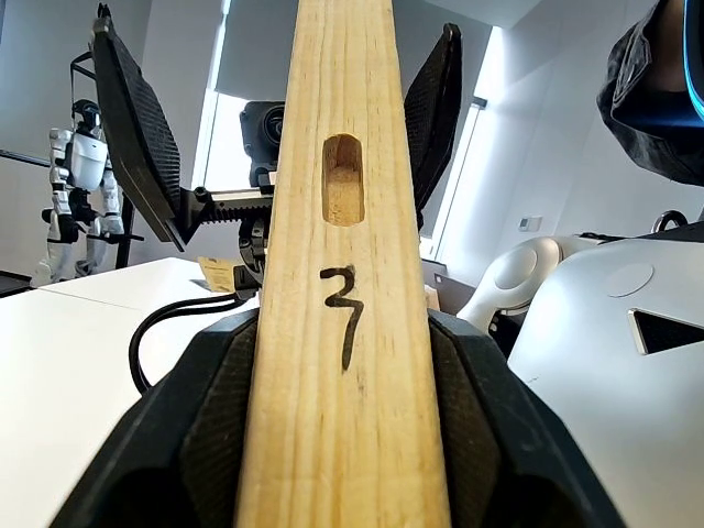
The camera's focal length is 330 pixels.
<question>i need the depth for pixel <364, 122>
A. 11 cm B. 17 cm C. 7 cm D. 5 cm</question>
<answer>A.</answer>
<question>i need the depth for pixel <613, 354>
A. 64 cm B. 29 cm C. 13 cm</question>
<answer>C.</answer>
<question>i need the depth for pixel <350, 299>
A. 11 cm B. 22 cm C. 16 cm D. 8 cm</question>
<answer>D.</answer>
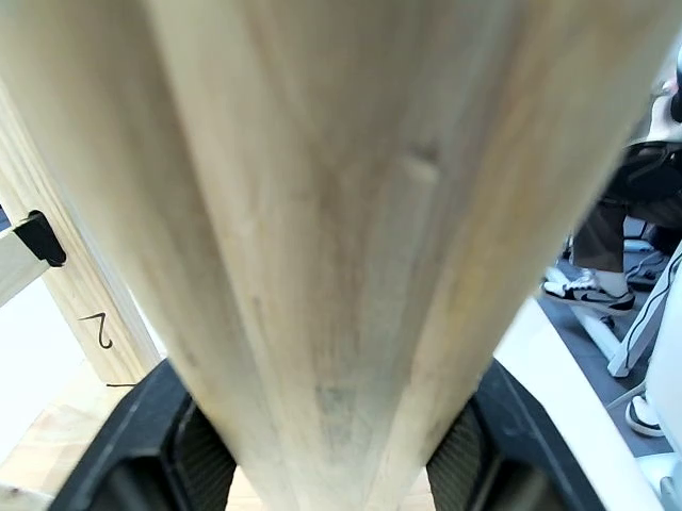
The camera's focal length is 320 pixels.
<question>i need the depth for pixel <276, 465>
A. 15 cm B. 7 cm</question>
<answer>B.</answer>
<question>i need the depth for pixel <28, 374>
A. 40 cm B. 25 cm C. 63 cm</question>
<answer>B.</answer>
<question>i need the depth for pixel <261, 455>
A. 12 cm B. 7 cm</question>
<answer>B.</answer>
